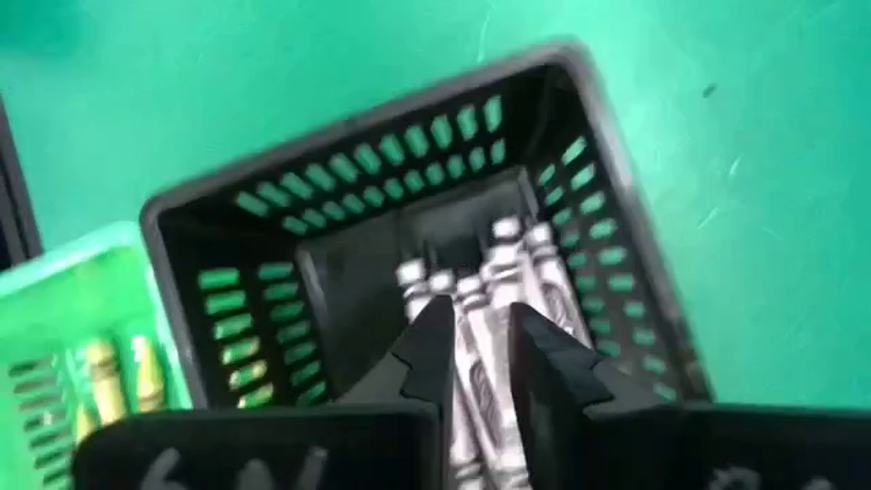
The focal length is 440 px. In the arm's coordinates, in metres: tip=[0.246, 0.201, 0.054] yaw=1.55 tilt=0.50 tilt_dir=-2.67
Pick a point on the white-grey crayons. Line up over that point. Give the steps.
White-grey crayons: pixel (511, 272)
Going straight down, the gripper lands at: (505, 309)
Offset right in the picture ≈ 0.004 m
Offset up in the picture ≈ 0.012 m
Picture right, in the arm's axes = (cos(yaw), sin(yaw)) = (cos(1.55), sin(1.55)) = (0.021, 1.000)
Picture up, in the arm's axes = (-sin(yaw), cos(yaw)) = (-1.000, 0.021)
Move = offset right × picture right + offset up × picture up = 0.004 × (0.021, 1.000) + 0.012 × (-1.000, 0.021) = (-0.012, 0.004) m
Target = tip + move = (0.246, 0.201) + (-0.012, 0.004) = (0.234, 0.205) m
Length of the move = √((-0.012)² + 0.004²) = 0.013 m
Lined up to begin with (within 0.02 m)? 0.013 < 0.02, so yes
